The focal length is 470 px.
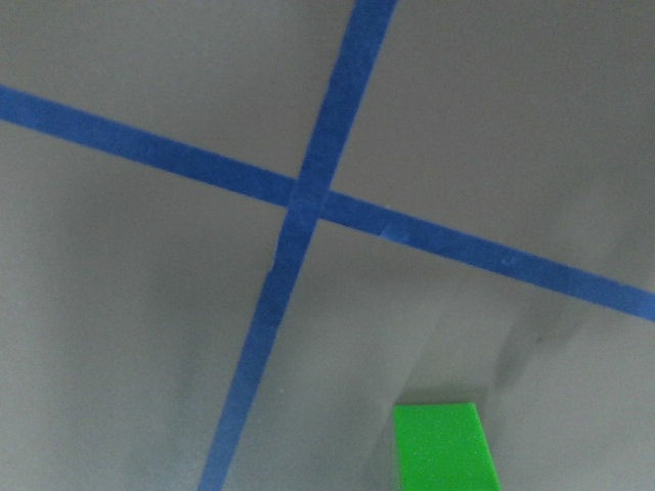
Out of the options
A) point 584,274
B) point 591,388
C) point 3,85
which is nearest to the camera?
point 3,85

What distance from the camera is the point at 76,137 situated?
0.446 ft

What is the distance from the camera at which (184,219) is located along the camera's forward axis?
5.82 inches

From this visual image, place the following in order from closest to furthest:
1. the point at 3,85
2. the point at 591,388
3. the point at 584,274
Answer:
the point at 3,85, the point at 584,274, the point at 591,388

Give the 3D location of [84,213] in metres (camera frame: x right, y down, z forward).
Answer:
(-0.076, -0.010, 0.147)

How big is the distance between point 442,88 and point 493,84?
1.4cm

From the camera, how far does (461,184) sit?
0.14 meters

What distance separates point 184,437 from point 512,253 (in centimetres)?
14.5

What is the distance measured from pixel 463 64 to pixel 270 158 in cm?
5.9

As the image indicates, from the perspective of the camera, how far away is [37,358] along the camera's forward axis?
6.85 inches

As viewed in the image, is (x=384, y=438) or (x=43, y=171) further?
(x=384, y=438)

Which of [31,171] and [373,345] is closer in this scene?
[31,171]

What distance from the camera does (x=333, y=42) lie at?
0.404 feet

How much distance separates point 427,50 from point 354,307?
84mm

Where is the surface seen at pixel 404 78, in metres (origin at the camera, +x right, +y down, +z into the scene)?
(0.020, -0.045, 0.127)

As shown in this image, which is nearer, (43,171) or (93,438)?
(43,171)

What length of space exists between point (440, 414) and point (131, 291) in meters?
0.12

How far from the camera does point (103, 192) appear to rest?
14.4cm

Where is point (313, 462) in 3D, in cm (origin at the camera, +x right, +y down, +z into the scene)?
(-0.6, 9.1, 19.7)

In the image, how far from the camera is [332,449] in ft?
0.64

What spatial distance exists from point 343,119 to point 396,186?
0.085ft

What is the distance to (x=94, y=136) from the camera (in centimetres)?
13.5

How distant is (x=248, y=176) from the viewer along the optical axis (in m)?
0.14
